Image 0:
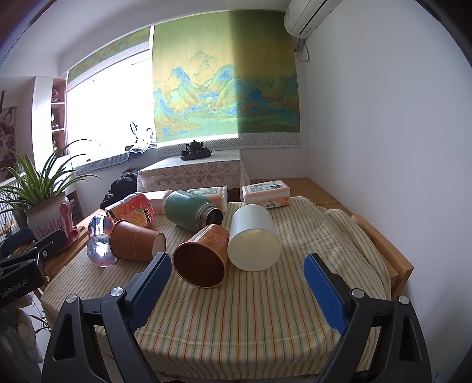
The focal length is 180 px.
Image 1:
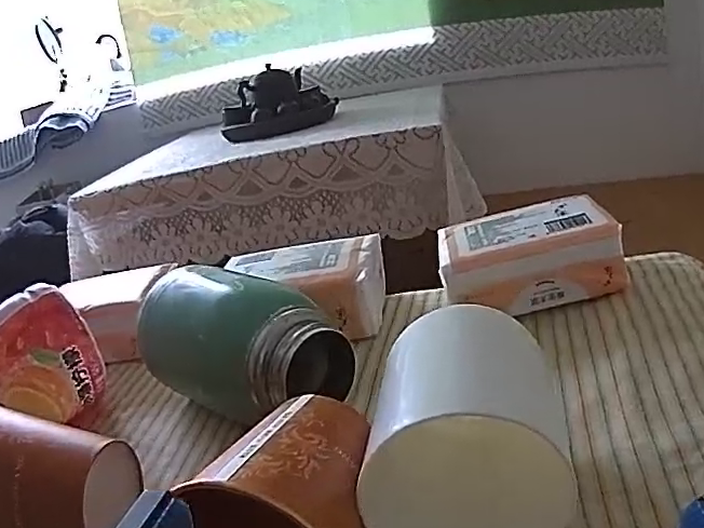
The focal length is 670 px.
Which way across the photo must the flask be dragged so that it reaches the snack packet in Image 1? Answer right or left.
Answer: Left.
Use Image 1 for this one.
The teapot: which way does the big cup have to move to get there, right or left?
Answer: Left.
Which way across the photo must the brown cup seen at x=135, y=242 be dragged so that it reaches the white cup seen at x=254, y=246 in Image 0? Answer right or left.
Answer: Right.
